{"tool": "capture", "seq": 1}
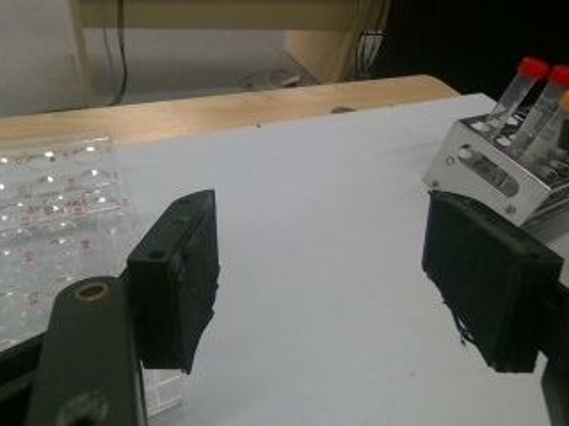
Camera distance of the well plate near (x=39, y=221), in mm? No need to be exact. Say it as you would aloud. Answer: one hundred ninety-four millimetres
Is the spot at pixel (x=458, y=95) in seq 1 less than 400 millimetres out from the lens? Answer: no
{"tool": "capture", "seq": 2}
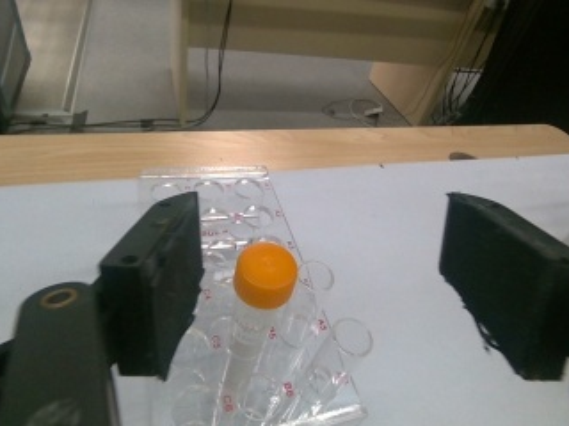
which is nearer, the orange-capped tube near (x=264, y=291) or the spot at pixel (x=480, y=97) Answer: the orange-capped tube near (x=264, y=291)
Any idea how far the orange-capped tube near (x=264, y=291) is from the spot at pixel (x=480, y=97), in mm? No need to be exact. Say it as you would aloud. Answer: one thousand five hundred seventeen millimetres
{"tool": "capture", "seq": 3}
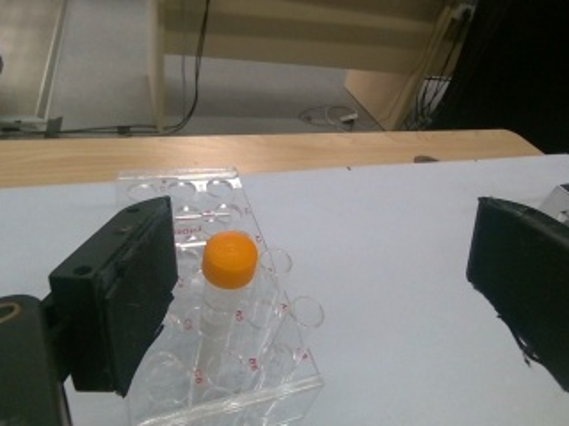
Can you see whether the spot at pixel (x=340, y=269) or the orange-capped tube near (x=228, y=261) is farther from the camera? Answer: the spot at pixel (x=340, y=269)
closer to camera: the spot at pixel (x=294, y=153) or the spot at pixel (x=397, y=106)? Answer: the spot at pixel (x=294, y=153)
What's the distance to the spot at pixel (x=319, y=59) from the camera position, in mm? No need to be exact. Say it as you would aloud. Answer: one thousand five hundred seventy-four millimetres
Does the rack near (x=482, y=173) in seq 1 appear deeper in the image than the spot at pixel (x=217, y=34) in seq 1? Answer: no
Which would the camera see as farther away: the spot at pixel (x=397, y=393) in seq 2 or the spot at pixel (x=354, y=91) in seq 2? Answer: the spot at pixel (x=354, y=91) in seq 2
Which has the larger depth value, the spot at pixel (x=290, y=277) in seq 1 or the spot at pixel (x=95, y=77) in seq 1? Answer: the spot at pixel (x=95, y=77) in seq 1
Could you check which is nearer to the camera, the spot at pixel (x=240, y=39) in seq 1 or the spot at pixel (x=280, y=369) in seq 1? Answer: the spot at pixel (x=280, y=369) in seq 1
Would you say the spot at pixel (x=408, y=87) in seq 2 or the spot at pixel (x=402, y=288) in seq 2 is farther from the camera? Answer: the spot at pixel (x=408, y=87) in seq 2
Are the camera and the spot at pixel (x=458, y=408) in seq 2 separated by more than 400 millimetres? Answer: no
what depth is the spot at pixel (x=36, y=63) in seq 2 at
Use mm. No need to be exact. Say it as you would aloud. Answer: one thousand seven hundred fifty-five millimetres
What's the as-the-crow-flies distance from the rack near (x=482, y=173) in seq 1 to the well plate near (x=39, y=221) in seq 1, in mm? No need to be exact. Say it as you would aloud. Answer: three hundred forty-three millimetres
